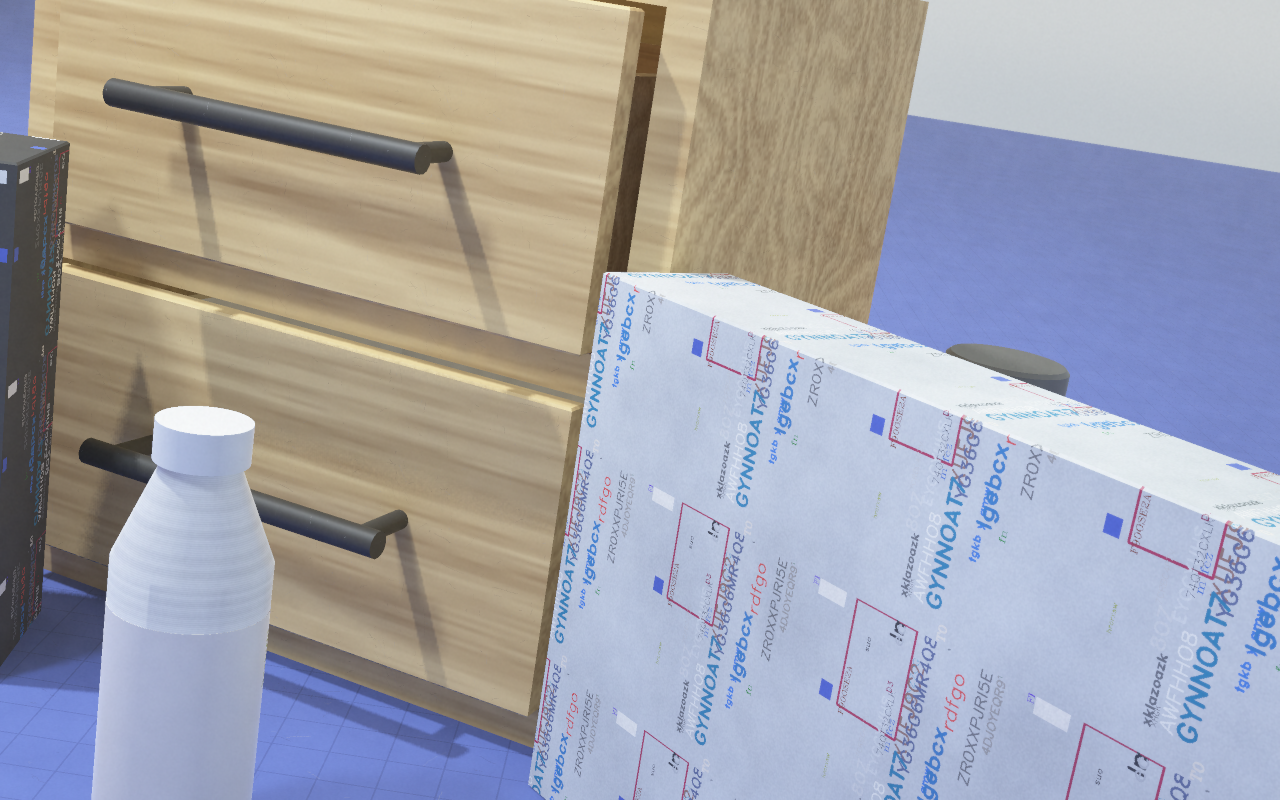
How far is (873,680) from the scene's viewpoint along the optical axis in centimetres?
47.3

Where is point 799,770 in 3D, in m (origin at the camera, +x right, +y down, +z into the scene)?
(0.049, 0.113, 0.499)

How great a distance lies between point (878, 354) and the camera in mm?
503

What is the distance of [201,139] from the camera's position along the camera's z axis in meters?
0.652

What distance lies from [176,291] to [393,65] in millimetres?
238

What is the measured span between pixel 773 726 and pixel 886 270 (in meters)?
1.509

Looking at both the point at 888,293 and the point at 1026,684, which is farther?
the point at 888,293

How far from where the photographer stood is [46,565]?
0.745 metres

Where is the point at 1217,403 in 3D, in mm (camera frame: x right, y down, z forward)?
(532, 3, 1504)

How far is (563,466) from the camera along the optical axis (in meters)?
0.607

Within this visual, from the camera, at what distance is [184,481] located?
49.4cm

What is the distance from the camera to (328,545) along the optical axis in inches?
25.97

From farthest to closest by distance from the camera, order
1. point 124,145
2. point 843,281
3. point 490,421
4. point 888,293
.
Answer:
point 888,293 > point 843,281 > point 124,145 > point 490,421

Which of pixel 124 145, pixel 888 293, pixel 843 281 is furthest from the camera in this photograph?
pixel 888 293

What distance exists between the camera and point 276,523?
625 mm

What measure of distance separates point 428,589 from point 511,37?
216 mm

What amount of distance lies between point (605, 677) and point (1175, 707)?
0.233 metres

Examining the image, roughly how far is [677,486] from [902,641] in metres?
0.107

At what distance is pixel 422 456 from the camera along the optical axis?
0.633 metres

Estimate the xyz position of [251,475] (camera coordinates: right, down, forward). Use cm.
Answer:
(-15.9, 3.1, 67.0)

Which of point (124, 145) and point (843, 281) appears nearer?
point (124, 145)

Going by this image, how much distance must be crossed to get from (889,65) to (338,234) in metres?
0.289

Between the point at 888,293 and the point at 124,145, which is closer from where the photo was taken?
the point at 124,145
